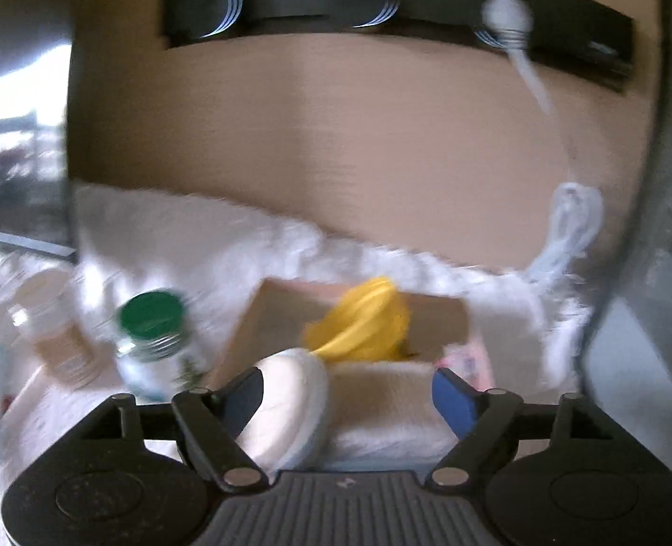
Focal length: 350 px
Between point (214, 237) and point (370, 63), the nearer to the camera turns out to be point (370, 63).
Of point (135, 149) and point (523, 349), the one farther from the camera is point (135, 149).
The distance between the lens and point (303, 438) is 18.2 cm.
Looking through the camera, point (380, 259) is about 36.9 cm away.
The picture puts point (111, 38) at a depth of 31.0 cm.
